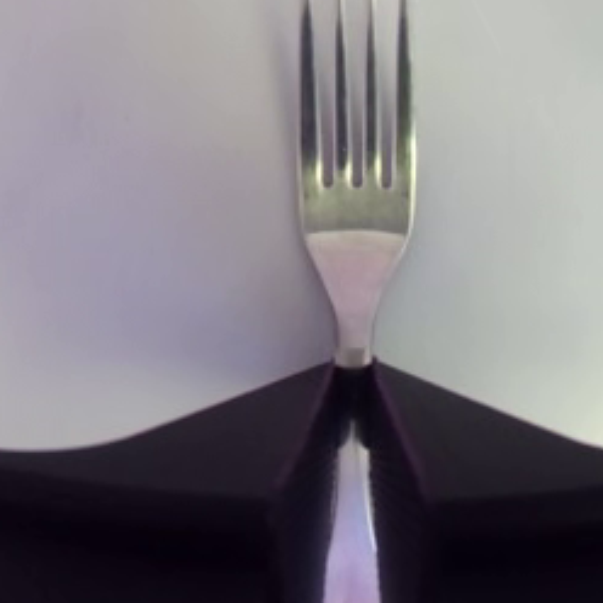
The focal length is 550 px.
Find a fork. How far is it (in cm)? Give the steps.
Location: (358, 171)
Edges: (300, 161), (414, 161)
Apparent span = 414 - 300 = 114 px
Actual span ~ 2.3 cm
Distance = focal length * actual span / apparent span = 550 * 2.3 / 114 = 11.1 cm
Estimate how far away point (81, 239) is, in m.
0.12
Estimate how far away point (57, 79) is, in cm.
11.8
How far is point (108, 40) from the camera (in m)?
0.12
